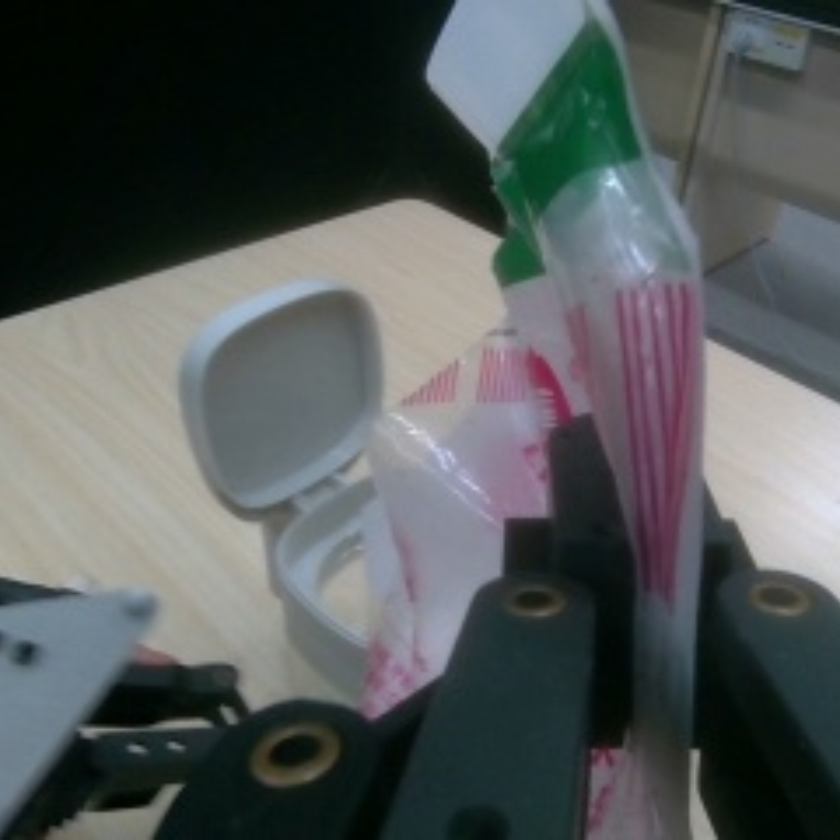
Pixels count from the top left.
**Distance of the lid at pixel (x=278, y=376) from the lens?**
About 25.5 centimeters.

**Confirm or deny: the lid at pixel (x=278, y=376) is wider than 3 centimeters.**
Yes.

